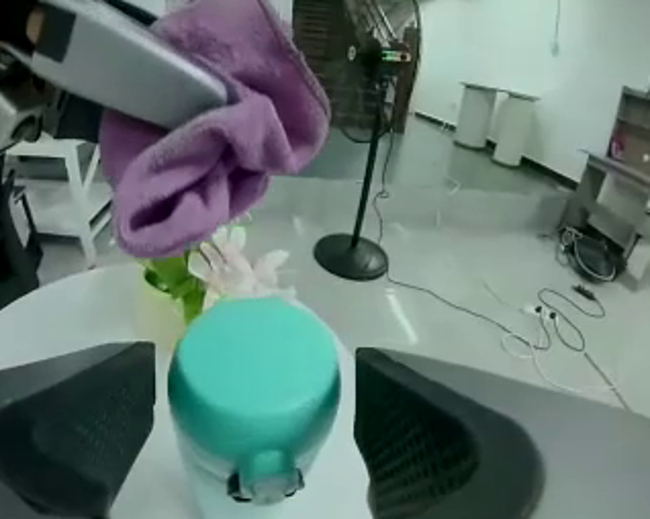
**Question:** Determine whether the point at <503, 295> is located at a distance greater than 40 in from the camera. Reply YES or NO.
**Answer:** YES

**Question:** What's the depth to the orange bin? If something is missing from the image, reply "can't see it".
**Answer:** can't see it

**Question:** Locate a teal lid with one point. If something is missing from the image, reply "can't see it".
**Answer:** <254, 432>

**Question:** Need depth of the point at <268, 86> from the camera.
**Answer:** 4 in

